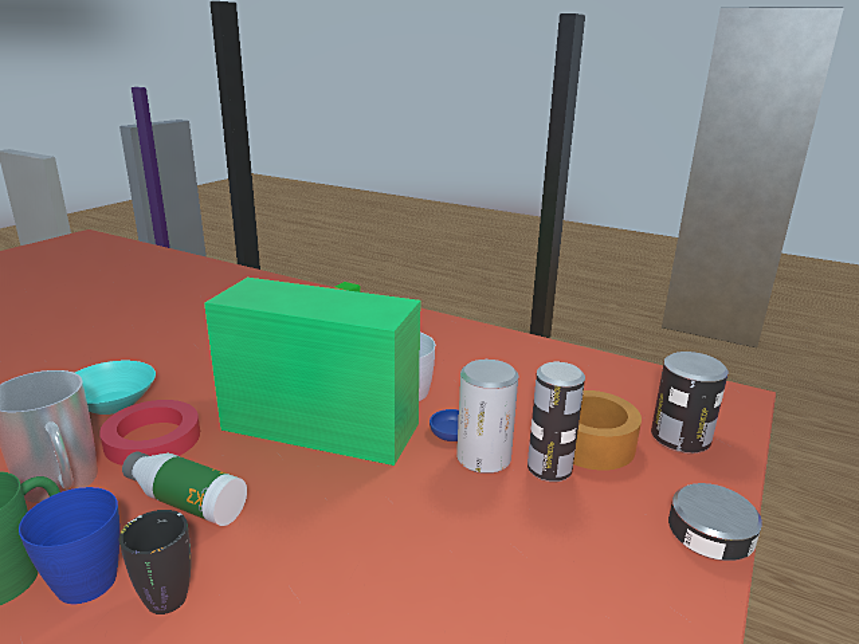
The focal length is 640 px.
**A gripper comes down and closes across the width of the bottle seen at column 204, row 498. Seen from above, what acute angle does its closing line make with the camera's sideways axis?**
65 deg.

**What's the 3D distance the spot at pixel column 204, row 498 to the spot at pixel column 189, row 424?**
17.2cm.

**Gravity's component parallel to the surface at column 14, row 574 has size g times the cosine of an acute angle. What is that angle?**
4 deg.

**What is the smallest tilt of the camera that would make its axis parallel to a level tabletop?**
24 deg.

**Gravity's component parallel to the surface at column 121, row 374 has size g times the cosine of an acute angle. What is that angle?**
41 deg.

